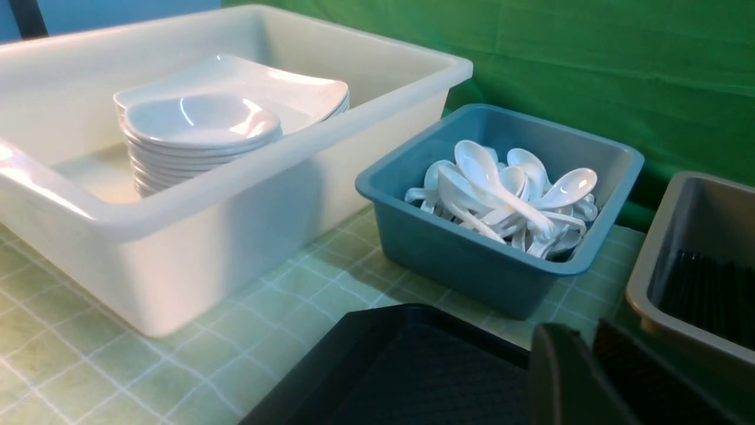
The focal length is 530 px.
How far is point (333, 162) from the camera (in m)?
0.502
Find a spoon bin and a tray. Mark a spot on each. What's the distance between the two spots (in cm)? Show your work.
Spoon bin: at (507, 278), depth ≈ 44.6 cm
Tray: at (404, 366), depth ≈ 40.8 cm
Offset across the image ≈ 10.8 cm
Depth offset = 44.6 - 40.8 = 3.8 cm
Total distance = sqrt(offset across the image^2 + depth offset^2) = sqrt(10.8^2 + 3.8^2) = 11.4 cm
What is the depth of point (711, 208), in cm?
54.0
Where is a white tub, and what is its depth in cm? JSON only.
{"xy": [161, 251], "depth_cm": 39.1}
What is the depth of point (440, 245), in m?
0.471
